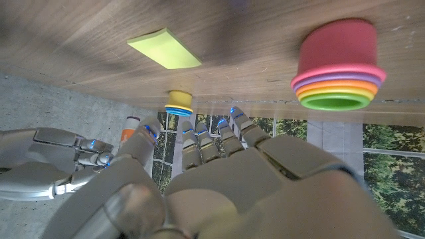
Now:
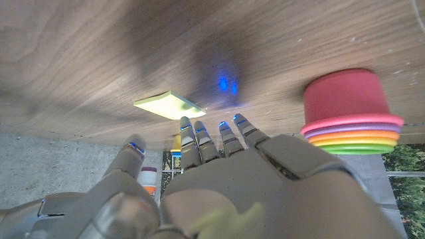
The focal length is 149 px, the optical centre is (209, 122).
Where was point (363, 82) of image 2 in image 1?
[360, 33]
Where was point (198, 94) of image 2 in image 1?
[194, 36]
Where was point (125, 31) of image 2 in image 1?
out of view
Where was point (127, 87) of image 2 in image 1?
[120, 17]
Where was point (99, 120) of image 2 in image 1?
[91, 62]
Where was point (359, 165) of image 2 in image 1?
[340, 140]
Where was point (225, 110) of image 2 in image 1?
[221, 62]
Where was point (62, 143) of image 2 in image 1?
[53, 89]
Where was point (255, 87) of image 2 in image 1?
[253, 34]
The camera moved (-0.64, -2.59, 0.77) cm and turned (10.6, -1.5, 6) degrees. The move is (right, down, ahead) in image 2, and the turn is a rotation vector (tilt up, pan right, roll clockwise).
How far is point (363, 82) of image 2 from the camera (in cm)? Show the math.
In image 1: (360, 33)
Lens distortion: small, but non-square pixels can throw off triangulation
Depth by eye ≈ 11.9 cm
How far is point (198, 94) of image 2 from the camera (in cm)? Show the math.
In image 1: (194, 36)
Lens distortion: small, but non-square pixels can throw off triangulation
Depth by eye ≈ 18.5 cm
